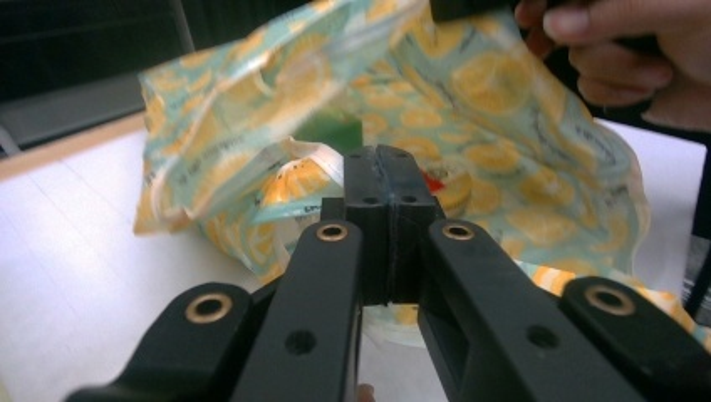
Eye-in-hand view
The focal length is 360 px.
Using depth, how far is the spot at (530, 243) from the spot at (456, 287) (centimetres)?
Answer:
20.2
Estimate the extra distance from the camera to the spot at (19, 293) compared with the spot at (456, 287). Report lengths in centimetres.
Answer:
16.4
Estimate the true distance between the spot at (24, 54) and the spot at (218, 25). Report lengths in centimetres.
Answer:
75.0
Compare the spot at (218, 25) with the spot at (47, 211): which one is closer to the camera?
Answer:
spot at (47, 211)
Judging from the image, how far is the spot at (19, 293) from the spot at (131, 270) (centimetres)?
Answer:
6.5
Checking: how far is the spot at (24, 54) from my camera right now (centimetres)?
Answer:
125.4
